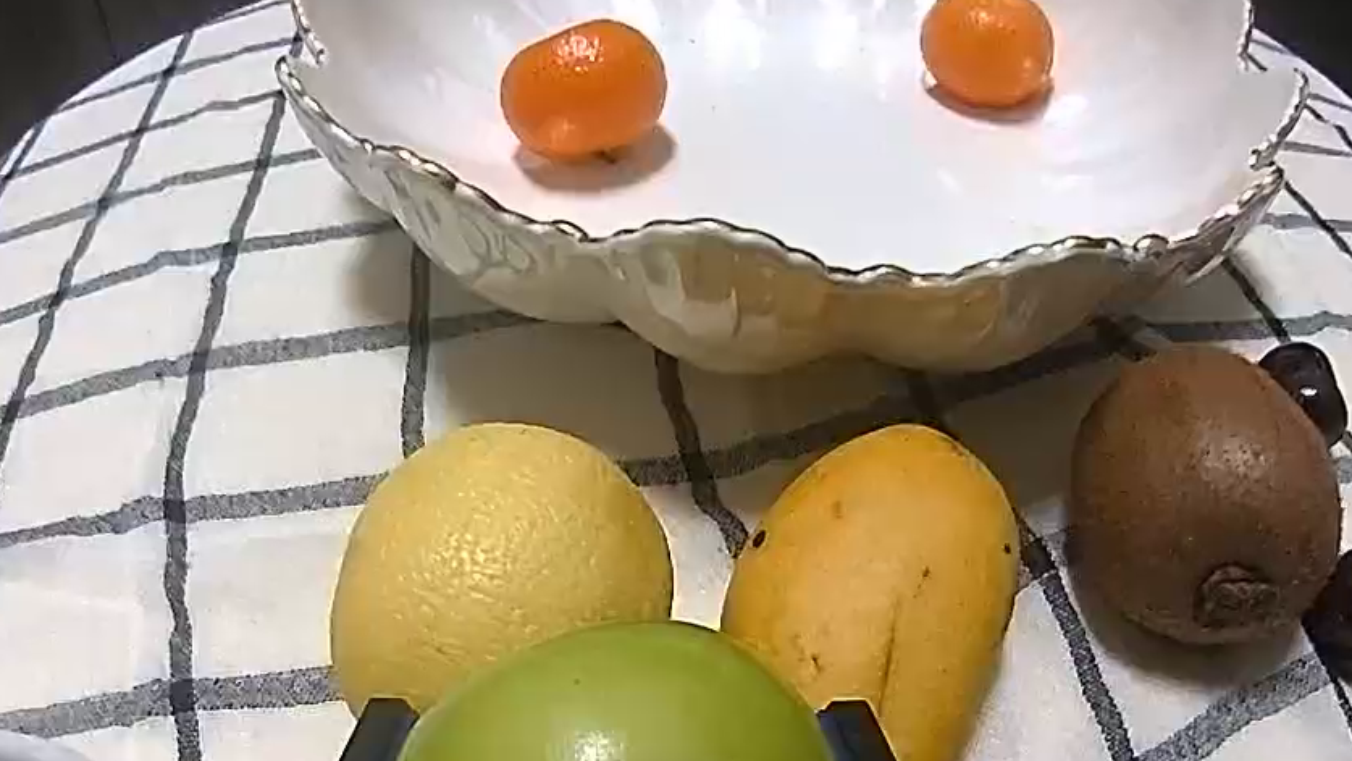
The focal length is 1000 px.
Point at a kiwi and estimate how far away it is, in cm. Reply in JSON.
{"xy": [1202, 490], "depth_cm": 15.4}
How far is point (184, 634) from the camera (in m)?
0.196
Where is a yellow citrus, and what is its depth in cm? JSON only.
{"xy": [499, 563], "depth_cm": 14.6}
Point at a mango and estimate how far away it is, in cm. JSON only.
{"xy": [879, 587], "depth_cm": 15.7}
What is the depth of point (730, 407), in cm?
23.3
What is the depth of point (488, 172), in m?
0.281
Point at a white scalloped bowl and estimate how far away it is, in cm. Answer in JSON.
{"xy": [790, 320], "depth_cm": 18.0}
